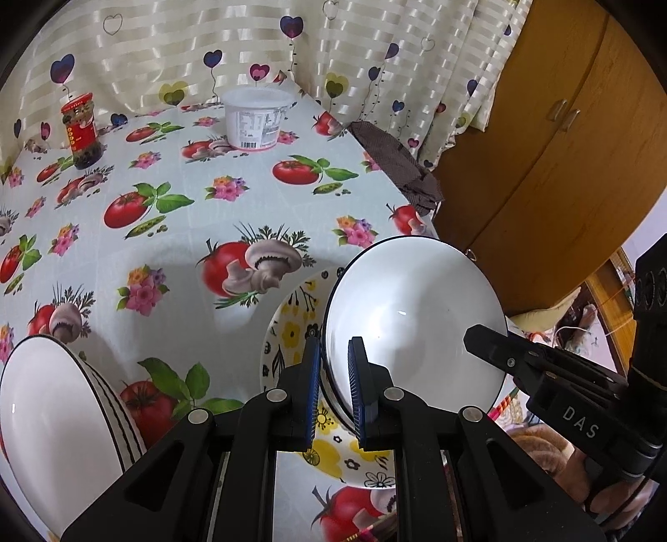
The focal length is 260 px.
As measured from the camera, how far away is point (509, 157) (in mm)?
660

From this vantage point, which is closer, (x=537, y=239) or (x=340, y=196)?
(x=340, y=196)

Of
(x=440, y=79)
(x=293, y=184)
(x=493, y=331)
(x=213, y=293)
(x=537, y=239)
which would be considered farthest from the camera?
(x=537, y=239)

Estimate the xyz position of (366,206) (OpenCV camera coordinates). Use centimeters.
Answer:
(4.8, -10.3, 34.6)

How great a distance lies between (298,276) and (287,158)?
8.93 inches

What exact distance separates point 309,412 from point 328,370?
0.037 metres

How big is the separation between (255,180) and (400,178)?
462 millimetres

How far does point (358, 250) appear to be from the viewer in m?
0.295

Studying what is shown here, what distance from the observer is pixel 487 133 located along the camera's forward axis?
0.691 metres

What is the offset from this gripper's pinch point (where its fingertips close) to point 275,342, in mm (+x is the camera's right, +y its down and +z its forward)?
(-37, 7, 35)

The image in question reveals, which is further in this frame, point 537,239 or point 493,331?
point 537,239

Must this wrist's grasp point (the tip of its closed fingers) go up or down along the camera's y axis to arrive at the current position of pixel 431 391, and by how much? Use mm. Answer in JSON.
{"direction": "down", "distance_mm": 40}

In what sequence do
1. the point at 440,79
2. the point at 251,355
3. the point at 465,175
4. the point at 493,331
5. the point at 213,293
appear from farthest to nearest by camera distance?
the point at 465,175 > the point at 440,79 > the point at 213,293 > the point at 251,355 > the point at 493,331

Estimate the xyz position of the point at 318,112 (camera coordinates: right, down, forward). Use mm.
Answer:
(-26, -334, 433)

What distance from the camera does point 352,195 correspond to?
353 mm

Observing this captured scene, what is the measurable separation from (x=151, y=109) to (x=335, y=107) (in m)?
0.491

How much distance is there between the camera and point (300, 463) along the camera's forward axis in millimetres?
160

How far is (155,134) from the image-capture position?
34.9cm

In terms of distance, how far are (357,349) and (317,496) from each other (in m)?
0.145

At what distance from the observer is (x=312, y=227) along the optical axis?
0.297 meters

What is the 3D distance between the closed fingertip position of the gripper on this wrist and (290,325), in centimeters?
5.7

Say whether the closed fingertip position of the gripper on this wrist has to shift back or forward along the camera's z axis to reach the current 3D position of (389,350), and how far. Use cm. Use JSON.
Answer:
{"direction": "forward", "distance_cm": 3.4}

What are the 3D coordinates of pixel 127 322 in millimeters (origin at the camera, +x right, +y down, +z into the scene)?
(-188, 39, 179)

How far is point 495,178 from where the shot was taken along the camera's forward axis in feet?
2.420

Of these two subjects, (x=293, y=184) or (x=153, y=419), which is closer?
(x=153, y=419)

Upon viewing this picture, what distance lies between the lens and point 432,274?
161 millimetres

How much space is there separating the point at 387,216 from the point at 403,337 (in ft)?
0.728
